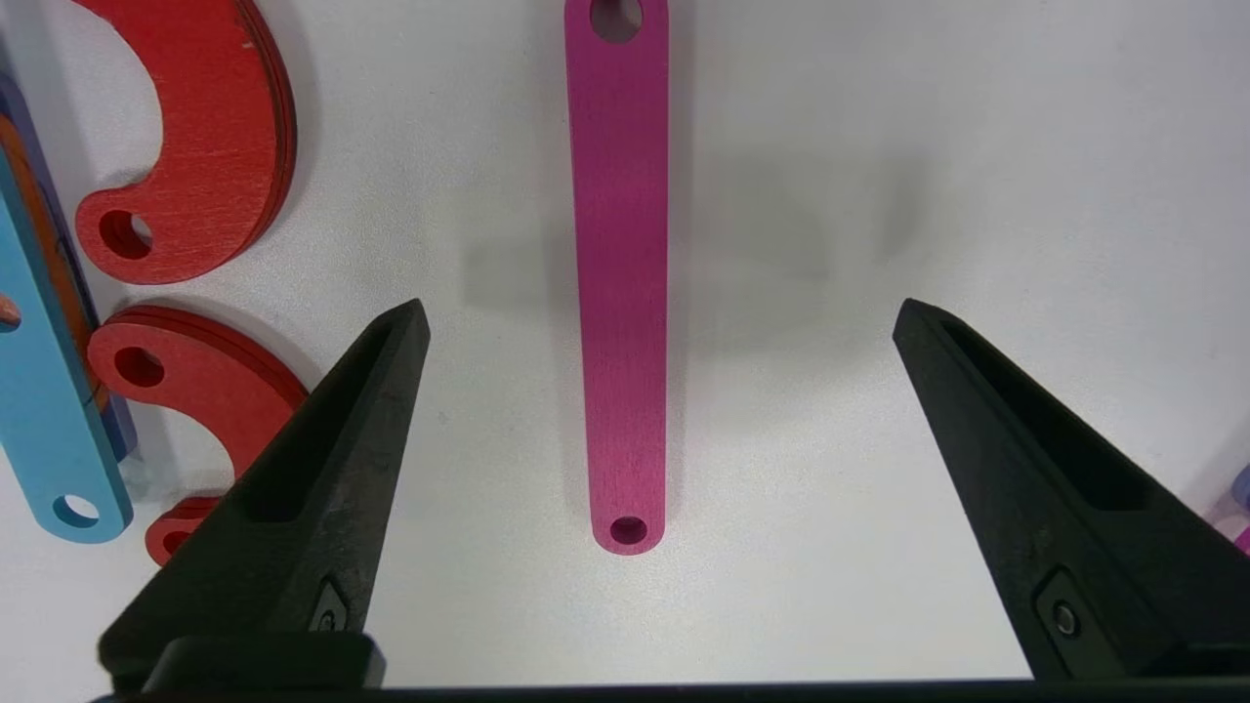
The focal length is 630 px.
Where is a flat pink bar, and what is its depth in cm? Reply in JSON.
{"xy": [620, 283], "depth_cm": 12.9}
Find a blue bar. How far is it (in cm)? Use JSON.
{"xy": [49, 390], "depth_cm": 13.2}
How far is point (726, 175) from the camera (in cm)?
12.5
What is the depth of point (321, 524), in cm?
7.5
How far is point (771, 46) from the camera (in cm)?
11.6
